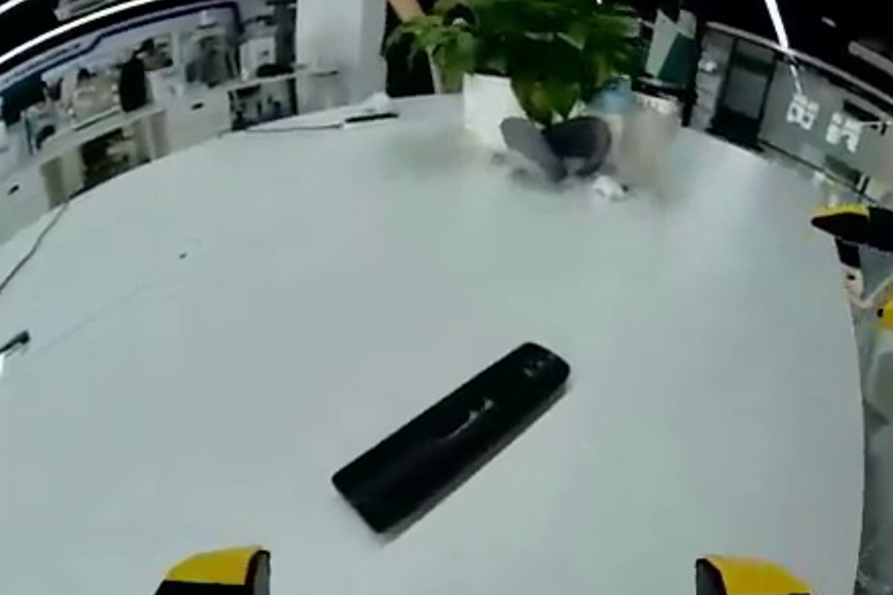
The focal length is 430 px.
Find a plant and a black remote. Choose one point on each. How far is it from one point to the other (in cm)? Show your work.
Plant: pixel (561, 43), depth: about 47.3 cm
Black remote: pixel (398, 480), depth: about 19.2 cm
Difference in the image plane: about 49.4 cm
Depth difference = 47.3 - 19.2 = 28.1 cm
Distance = sqrt(difference in the image plane^2 + depth difference^2) = sqrt(49.4^2 + 28.1^2) = 56.8 cm
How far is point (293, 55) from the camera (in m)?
2.451
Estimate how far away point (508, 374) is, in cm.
25.2
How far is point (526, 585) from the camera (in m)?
0.169
